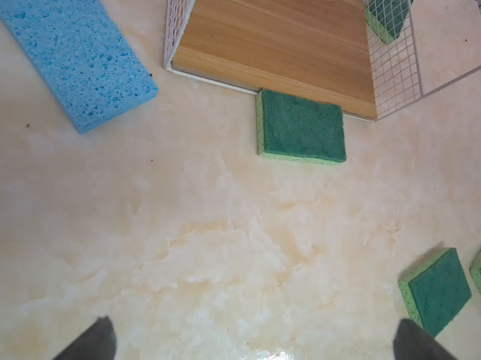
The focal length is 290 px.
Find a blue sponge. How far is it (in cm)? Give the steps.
Position in the image: (53, 14)
Edge pixels: (36, 68), (110, 18)
Span in the image = √((110 − 36)² + (68 − 18)²) = 89 px
Actual span ≈ 7.5 cm
Distance from the camera = focal length × actual span ÷ span in the image = 290 × 7.5 ÷ 89 = 24.4 cm
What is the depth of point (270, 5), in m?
0.37
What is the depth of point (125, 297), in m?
0.24
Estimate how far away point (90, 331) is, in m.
0.09
